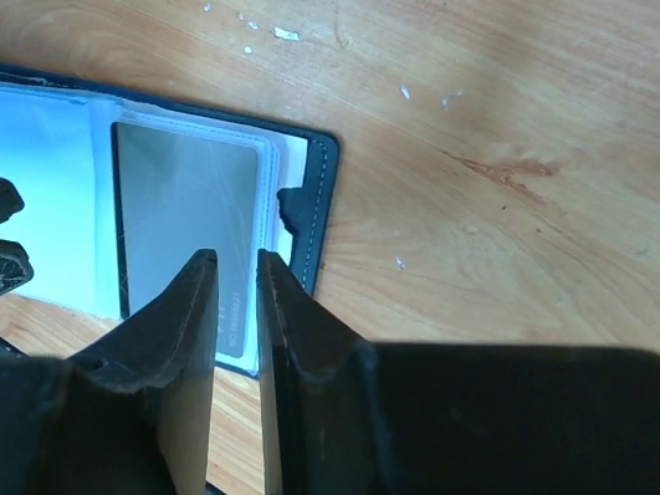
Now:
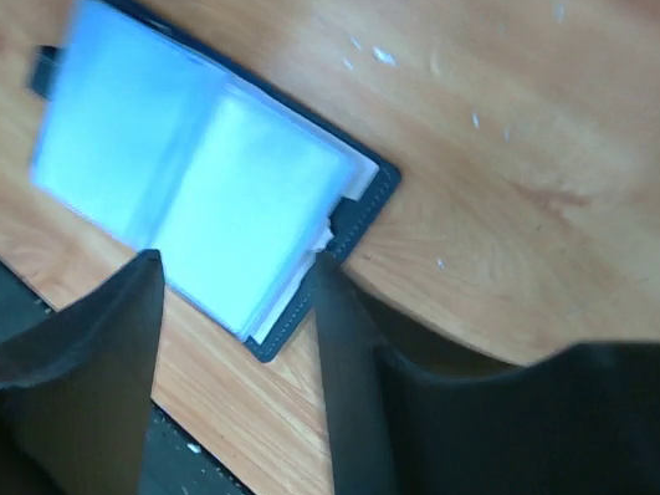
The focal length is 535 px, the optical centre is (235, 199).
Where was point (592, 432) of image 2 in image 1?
on the gripper
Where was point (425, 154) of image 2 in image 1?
[357, 141]
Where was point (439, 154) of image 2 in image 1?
[372, 139]
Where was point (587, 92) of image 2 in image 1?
[531, 36]
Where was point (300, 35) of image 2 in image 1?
[188, 25]
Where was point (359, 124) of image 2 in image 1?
[276, 118]
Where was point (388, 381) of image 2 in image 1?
on the gripper
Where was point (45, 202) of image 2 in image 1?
out of view
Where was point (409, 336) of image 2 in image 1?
on the gripper
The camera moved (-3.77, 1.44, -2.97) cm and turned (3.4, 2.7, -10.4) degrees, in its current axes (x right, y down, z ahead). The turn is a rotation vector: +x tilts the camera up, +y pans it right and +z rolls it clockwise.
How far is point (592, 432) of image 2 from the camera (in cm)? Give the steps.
In image 1: it moves with the camera, so can't triangulate
Estimated depth ≈ 3.4 cm
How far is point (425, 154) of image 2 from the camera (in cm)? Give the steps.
In image 1: (357, 141)
Lens distortion: small
Corrected for the turn = (357, 141) rotated by (-3.4, -2.7, 10.4) degrees = (336, 194)
Parallax in x = 336 − 425 = -89 px
Pixels from centre = 336 − 235 = 101 px
Depth = (focal length × move right − pixels from centre × move ahead) ÷ parallax = (535 × (-3.77) − 101 × (-2.97)) ÷ (-89) = (-2016.95 − (-299.97)) ÷ (-89) = -1716.98 ÷ (-89) = 19.3 cm
